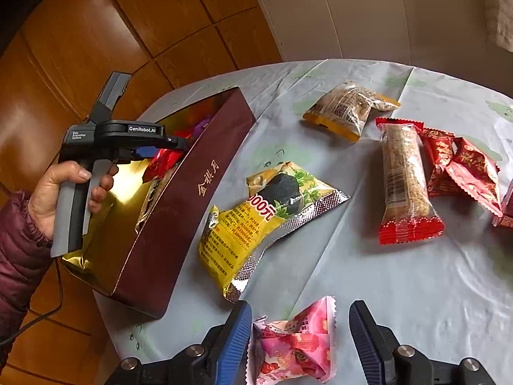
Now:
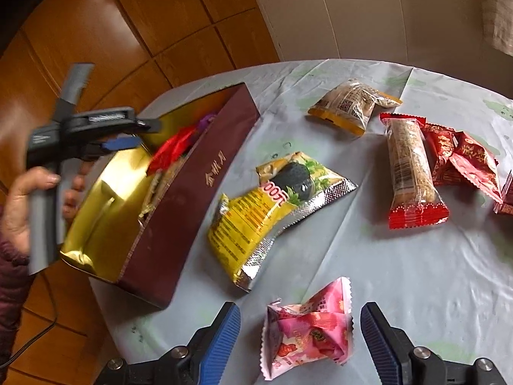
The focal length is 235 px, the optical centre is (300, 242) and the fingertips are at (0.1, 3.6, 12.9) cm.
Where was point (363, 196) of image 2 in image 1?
[355, 207]
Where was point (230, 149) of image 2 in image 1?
[225, 156]
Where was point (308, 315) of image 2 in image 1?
[289, 336]
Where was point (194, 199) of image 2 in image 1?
[187, 209]
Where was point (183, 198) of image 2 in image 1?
[177, 208]
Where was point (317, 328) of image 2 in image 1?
[298, 349]
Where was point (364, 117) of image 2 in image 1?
[359, 122]
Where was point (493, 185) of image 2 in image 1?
[492, 196]
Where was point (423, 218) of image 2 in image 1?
[416, 233]
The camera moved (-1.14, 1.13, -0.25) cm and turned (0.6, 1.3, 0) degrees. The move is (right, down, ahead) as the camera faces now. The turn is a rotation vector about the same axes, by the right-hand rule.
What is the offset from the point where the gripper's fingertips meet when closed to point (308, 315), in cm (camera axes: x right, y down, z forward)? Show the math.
In image 1: (289, 336)
Lens distortion: small
Without the rotation = (289, 336) rotated by (-0.6, -1.3, 0) degrees = (284, 339)
Shift in x = 284 - 308 = -24 px
Pixels from centre = 284 - 300 = -16 px
Depth = (focal length × move right - pixels from centre × move ahead) / shift = (235 × (-1.14) - (-16) × (-0.25)) / (-24) = (-267.9 - 4) / (-24) = -271.9 / (-24) = 11.3 cm
Right of the camera ≈ 0.4 cm
Down from the camera ≈ 3.7 cm
From the fingertips = (right, down, depth) - fingertips = (0.4, 3.7, 11.3) - (0.1, 3.6, 12.9) = (0.3, 0.1, -1.6) cm
Would closing now pinch that exact spot? yes
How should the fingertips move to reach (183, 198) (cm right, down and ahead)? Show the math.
In image 1: (177, 208)
Lens distortion: too large to triangulate
Depth ≈ 17.3 cm
Right of the camera ≈ -9.5 cm
Down from the camera ≈ -3.6 cm
From the fingertips = (right, down, depth) - fingertips = (-9.5, -3.6, 17.3) - (0.1, 3.6, 12.9) = (-9.6, -7.2, 4.4) cm
Would closing now pinch that exact spot? no
